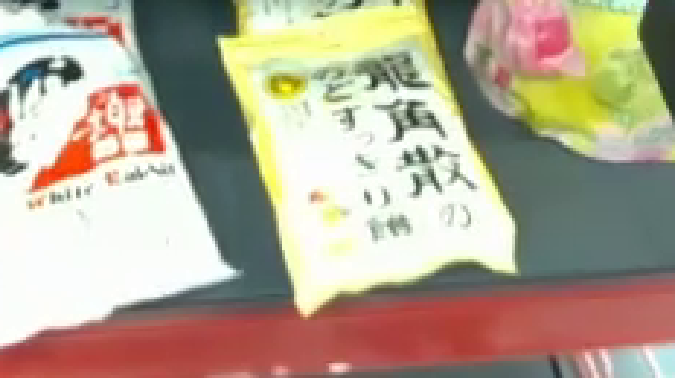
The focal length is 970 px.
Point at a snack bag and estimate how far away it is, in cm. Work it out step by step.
Position in the image: (376, 178)
Edge pixels: (266, 185), (462, 128)
Size in the image = sqrt((462 - 266)^2 + (185 - 128)^2) = 204 px
Actual size ≈ 11.7 cm
Distance = focal length * actual size / size in the image = 970 * 11.7 / 204 = 55.6 cm
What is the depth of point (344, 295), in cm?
49.1
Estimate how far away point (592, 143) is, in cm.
56.3
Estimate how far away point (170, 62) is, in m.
0.602
